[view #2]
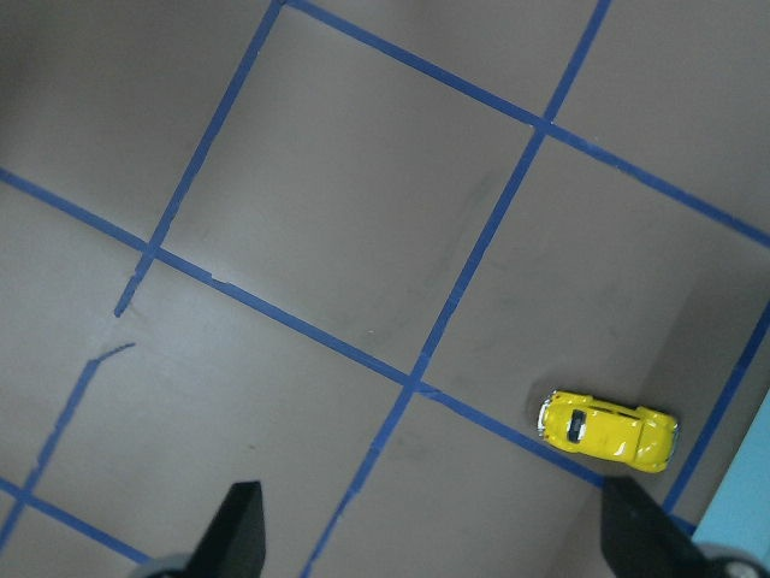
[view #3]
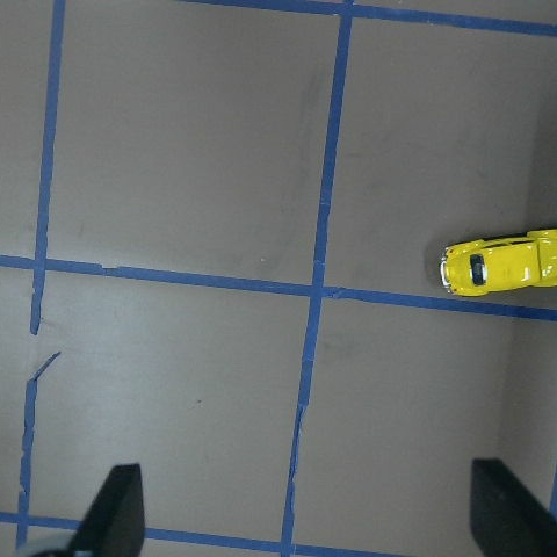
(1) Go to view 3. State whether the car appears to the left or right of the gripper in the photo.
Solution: Right
